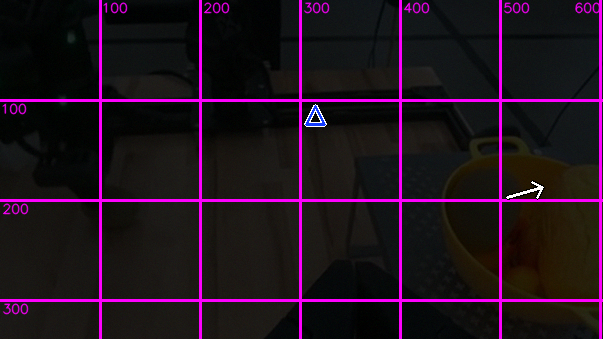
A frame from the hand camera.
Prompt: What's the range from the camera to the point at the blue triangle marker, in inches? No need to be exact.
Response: approx. 31 inches

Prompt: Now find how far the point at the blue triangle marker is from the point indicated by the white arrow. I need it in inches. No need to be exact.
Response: approx. 18 inches

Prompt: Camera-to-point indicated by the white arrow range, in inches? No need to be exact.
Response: approx. 15 inches

